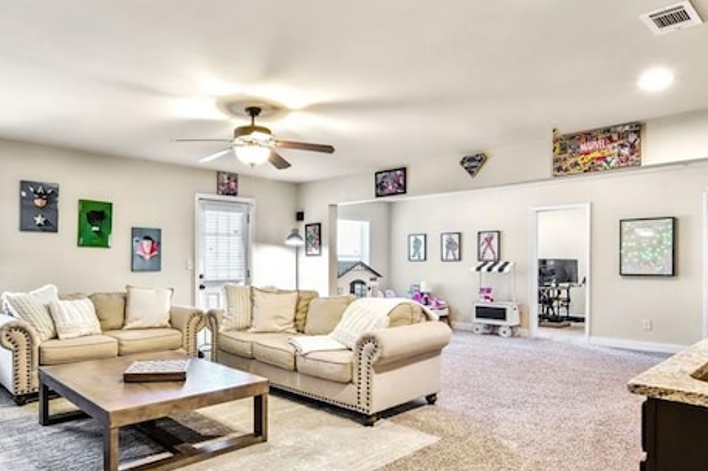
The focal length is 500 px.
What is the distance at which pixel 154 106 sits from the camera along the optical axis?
3.86 metres

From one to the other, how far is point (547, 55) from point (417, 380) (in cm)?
246

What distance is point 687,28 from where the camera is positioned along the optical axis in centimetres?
289

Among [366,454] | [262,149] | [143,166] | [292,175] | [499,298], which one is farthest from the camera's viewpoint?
[499,298]

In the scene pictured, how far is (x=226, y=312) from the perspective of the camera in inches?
199

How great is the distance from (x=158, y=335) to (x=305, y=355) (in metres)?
1.68

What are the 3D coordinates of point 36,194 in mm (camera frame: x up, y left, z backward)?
(431, 3311, -4942)

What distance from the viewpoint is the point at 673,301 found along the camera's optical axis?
273 inches

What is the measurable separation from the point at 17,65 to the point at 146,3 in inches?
50.2

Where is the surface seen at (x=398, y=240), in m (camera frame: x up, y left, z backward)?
(-0.12, -0.87, -10.24)

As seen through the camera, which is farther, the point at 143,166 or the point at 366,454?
the point at 143,166

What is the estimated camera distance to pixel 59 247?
16.8 feet

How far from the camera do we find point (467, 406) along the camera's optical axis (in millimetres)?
4184

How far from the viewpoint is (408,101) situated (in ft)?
13.0

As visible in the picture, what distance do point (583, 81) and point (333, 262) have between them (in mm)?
4455

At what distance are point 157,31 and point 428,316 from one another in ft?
9.84

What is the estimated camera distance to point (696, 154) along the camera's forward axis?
14.3ft

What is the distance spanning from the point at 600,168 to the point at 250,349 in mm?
3564

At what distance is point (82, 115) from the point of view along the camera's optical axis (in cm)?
405

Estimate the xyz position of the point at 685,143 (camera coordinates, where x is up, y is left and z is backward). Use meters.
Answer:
(0.73, -2.65, -4.43)

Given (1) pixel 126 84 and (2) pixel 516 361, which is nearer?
(1) pixel 126 84

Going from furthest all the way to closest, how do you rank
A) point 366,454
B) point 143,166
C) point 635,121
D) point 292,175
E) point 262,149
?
point 292,175, point 143,166, point 635,121, point 262,149, point 366,454

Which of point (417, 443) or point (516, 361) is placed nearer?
point (417, 443)
